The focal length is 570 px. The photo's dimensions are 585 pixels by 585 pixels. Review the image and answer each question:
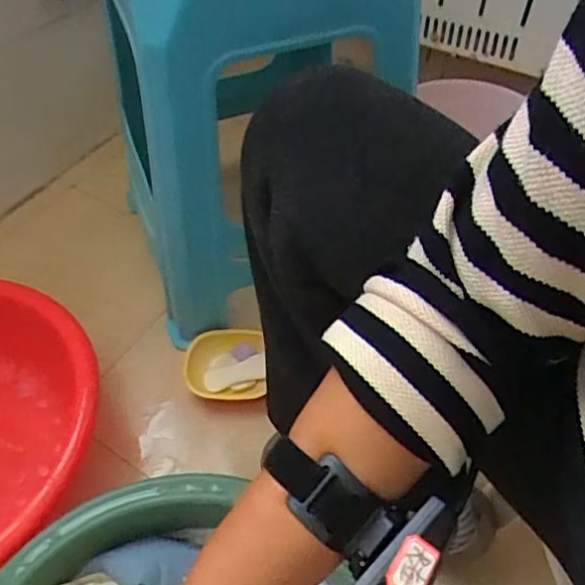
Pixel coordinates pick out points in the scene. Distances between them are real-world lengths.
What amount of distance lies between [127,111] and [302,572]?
2.146 feet

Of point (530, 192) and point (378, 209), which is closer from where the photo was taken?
point (530, 192)

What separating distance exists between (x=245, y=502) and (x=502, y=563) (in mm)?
413

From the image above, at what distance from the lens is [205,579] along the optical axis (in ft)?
0.99

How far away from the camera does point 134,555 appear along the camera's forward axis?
0.53 metres

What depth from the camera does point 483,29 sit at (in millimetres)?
891

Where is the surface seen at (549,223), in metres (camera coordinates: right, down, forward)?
(0.112, -0.030, 0.246)

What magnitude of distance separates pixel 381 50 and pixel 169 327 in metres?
0.46

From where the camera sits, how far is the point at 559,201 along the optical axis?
239 mm

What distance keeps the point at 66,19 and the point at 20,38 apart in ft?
0.40

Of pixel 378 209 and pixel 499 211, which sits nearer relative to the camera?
pixel 499 211

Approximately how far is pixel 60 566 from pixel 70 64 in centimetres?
87.5

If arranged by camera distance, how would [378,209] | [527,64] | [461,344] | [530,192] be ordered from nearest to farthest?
[530,192] < [461,344] < [378,209] < [527,64]

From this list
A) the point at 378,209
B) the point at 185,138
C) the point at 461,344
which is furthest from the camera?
the point at 185,138

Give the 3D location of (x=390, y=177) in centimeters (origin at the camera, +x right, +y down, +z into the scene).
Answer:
(6.3, -7.4, 36.2)

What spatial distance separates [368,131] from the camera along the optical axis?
370mm

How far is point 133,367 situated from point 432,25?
0.72 metres

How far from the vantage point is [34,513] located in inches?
21.06

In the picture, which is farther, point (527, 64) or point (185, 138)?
point (527, 64)

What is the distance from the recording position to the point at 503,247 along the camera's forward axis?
0.27 metres

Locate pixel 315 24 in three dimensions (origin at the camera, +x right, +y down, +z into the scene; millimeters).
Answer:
(21, -246, 504)

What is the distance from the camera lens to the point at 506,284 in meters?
0.28

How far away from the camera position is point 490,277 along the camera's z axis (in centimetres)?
28.2
